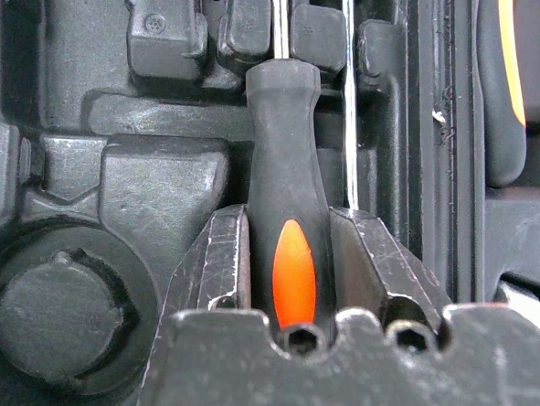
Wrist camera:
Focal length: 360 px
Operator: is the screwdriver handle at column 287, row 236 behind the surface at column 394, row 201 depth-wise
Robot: No.
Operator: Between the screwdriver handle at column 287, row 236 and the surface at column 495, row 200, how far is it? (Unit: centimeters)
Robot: ~7.2 centimeters.
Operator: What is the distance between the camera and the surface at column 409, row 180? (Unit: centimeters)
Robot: ~11.2 centimeters.
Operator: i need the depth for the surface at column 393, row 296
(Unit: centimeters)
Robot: ~6.1 centimeters.
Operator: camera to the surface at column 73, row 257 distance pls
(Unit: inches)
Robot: ~3.8 inches.
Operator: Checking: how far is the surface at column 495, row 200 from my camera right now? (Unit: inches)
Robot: ~4.4 inches.
